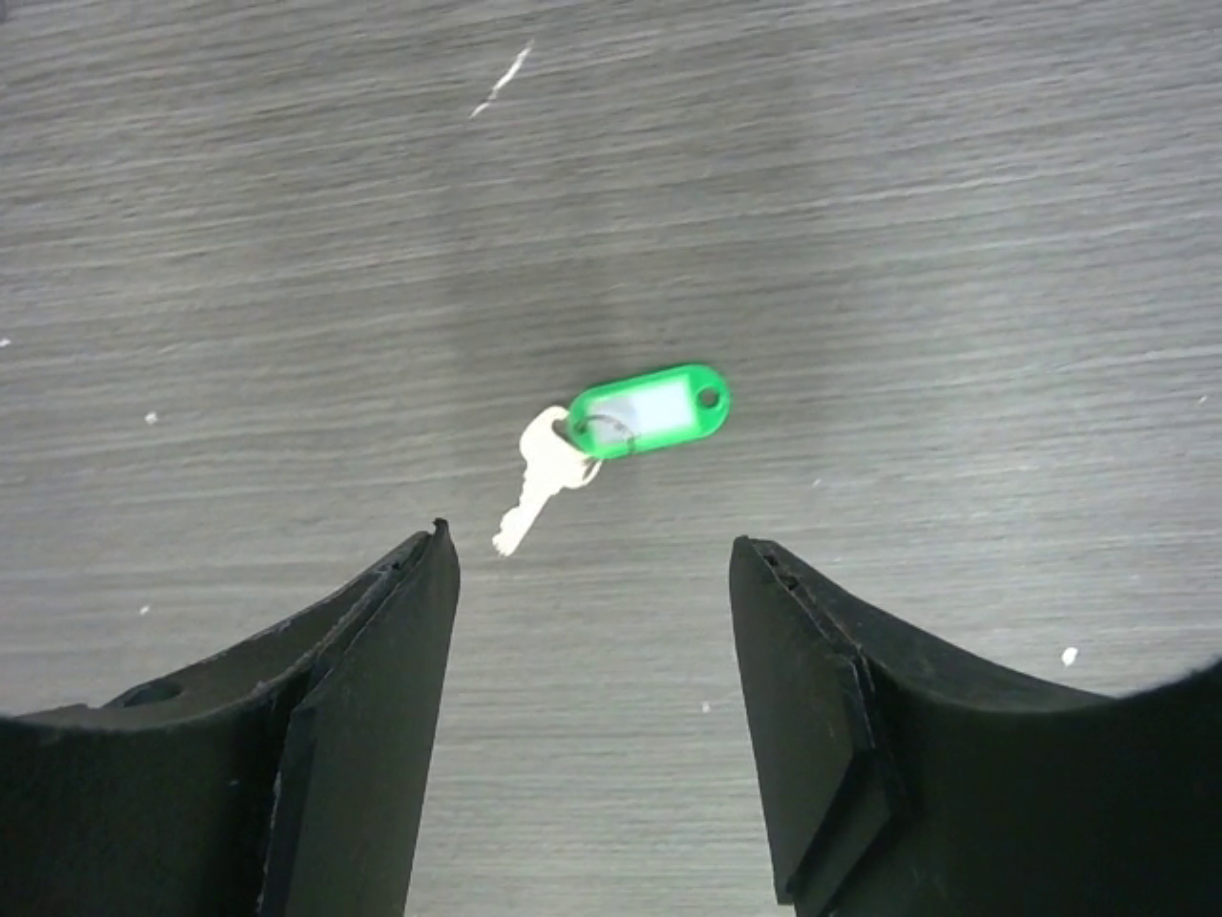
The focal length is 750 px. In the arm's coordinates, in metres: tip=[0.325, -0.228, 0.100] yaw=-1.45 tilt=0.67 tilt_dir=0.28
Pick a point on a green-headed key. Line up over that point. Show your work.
Green-headed key: pixel (673, 405)
Where the gripper would land: (633, 461)
Error right in the image ≈ 0.011 m
Error up in the image ≈ 0.019 m
Image right, in the arm's axes = (cos(yaw), sin(yaw)) = (cos(-1.45), sin(-1.45)) = (0.121, -0.993)
Image up, in the arm's axes = (-sin(yaw), cos(yaw)) = (0.993, 0.121)
Move = error right * image right + error up * image up = 0.011 * (0.121, -0.993) + 0.019 * (0.993, 0.121) = (0.020, -0.009) m
Target = tip + move = (0.325, -0.228) + (0.020, -0.009) = (0.345, -0.237) m
Distance to move = sqrt(0.020^2 + (-0.009)^2) = 0.022 m
Already lined up (within 0.02 m)? 0.022 >= 0.02, so no
